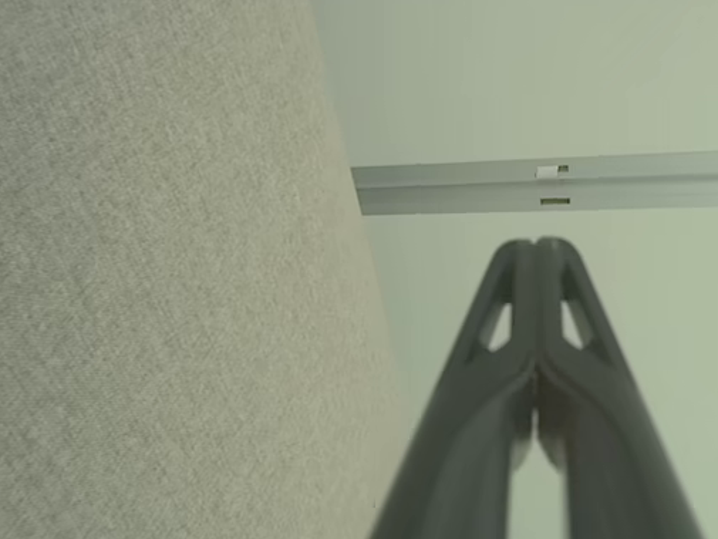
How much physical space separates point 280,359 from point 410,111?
1.553 ft

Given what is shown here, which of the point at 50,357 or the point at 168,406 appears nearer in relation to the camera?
the point at 50,357

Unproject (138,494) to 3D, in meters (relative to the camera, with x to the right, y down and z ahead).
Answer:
(-0.068, 0.071, 0.245)

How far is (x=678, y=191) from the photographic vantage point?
69.7 cm

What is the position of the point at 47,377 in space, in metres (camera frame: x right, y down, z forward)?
(-0.082, 0.029, 0.211)

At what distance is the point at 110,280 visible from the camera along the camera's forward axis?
0.763 ft

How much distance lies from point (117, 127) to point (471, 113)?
1.807ft

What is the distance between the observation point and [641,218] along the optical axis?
2.390 ft

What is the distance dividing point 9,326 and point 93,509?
2.52 inches

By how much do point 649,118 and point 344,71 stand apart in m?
0.326

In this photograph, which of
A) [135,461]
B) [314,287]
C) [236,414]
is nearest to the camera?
[135,461]

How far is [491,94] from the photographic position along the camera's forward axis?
716mm

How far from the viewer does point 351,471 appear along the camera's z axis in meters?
0.429

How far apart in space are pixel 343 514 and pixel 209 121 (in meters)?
0.238

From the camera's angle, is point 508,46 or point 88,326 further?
point 508,46

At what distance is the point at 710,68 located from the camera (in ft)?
2.012

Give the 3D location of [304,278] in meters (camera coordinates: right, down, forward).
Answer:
(-0.025, 0.004, 0.371)

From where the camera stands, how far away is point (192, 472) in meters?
0.274

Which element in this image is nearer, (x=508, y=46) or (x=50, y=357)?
(x=50, y=357)

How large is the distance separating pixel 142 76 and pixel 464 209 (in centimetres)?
60.1

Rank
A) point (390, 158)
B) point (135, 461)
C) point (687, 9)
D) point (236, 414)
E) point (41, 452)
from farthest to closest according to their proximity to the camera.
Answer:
point (390, 158) → point (687, 9) → point (236, 414) → point (135, 461) → point (41, 452)

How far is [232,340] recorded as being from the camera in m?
0.300

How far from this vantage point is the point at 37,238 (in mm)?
207
